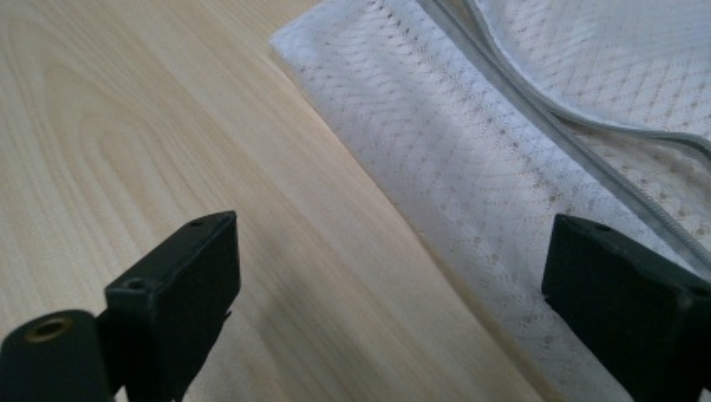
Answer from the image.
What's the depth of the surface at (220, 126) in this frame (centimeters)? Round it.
14 cm.
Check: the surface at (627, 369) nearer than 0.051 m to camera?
No.
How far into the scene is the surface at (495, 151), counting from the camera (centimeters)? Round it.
13 cm.
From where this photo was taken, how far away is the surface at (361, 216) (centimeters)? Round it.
12 cm.
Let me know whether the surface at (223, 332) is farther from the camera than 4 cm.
Yes.
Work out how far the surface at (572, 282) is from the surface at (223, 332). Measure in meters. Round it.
0.09 m.
